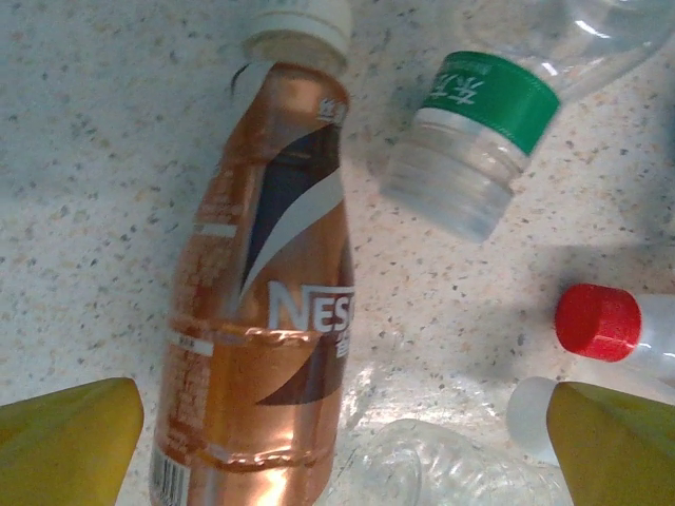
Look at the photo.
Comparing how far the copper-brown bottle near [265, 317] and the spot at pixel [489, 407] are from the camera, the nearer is the copper-brown bottle near [265, 317].
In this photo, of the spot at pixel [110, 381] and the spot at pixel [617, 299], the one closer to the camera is the spot at pixel [110, 381].
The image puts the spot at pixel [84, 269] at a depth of 15.1 centimeters.
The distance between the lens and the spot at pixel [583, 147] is 16.9 centimeters.
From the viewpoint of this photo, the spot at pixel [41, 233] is 14.7 centimeters away.
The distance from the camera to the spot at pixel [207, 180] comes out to 15.1 centimeters.
